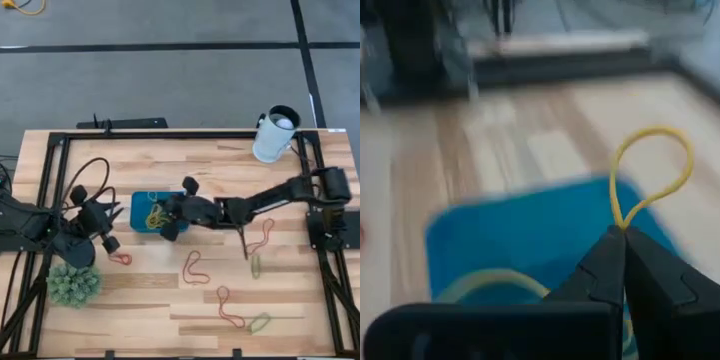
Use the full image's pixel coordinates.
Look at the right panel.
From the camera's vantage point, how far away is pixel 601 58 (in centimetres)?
49.1

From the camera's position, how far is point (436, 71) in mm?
401

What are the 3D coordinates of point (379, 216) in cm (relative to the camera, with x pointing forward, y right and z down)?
(27.9, -12.4, 2.9)

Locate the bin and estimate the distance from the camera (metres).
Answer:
(521,235), 0.222 metres

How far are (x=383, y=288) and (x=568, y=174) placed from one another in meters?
0.173

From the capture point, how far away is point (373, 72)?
397mm

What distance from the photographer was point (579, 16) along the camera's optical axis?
3.257 m

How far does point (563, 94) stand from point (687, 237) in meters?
0.256

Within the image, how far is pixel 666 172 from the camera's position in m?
0.319

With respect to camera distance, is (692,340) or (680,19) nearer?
(692,340)

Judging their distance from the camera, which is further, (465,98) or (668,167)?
(465,98)

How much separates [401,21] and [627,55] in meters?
0.313

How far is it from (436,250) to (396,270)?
0.235 ft

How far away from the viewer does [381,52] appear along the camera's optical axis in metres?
0.414

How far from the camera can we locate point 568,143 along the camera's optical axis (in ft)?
1.157

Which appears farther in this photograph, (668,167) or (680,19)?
(680,19)

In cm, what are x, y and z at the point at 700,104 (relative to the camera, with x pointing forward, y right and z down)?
(42.4, 22.3, -10.5)

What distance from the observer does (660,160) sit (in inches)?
13.14
